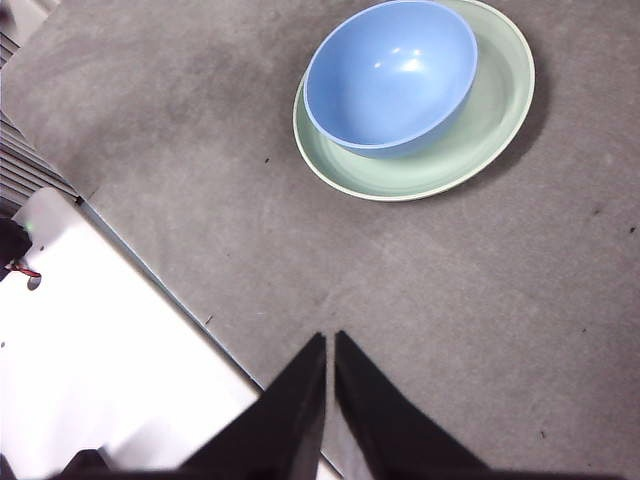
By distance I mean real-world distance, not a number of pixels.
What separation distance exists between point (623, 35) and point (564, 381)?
0.27m

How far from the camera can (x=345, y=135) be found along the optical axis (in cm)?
37.7

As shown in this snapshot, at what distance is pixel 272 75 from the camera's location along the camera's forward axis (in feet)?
1.54

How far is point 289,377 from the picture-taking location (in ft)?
0.31

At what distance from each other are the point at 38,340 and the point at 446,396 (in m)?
0.39

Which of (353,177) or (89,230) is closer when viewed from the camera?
(353,177)

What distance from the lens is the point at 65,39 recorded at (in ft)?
2.05

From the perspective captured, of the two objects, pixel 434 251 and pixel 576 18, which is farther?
pixel 576 18

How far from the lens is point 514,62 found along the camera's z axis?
0.36m

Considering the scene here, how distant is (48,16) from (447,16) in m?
0.62

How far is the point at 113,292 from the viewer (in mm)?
437

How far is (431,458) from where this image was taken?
2.68 inches

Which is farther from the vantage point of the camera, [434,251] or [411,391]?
[434,251]

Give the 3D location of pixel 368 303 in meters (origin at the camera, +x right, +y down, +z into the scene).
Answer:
(0.031, 0.050, 0.350)

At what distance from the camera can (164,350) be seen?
0.40 meters

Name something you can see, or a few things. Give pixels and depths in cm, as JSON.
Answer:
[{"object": "bowl", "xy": [390, 75], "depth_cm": 39.8}, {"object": "plate", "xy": [495, 115], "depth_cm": 36.2}]

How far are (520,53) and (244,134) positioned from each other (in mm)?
258

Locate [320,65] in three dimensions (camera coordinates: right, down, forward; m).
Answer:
(-0.006, -0.145, 0.377)
